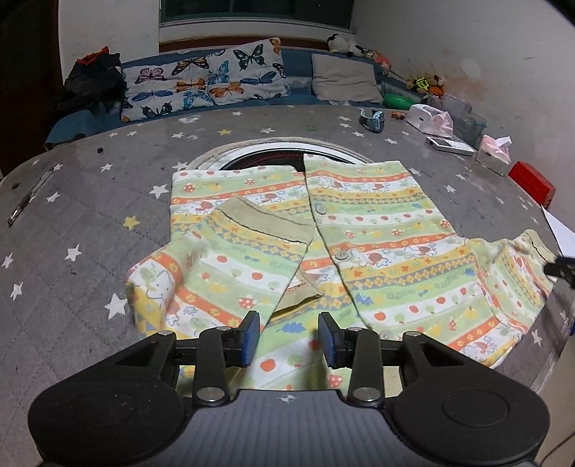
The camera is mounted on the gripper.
Can you tell if pixel (211, 232) is more than 0.16m away from the camera? Yes or no?
Answer: yes
Can you tell if pixel (370, 234) is more than 0.18m away from the camera? Yes or no?
Answer: yes
Can you tell if pixel (257, 99) is more than 4m away from the camera? Yes or no?
Answer: no
Can you tell if pixel (252, 48) is more than 0.9m away from the camera? Yes or no?
Answer: yes
Can you tell if pixel (460, 78) is more than 0.7m away from the camera? Yes or no?
Answer: yes
Can you tell if pixel (160, 43) is more than 0.65m away from the camera? Yes or no?
Answer: yes
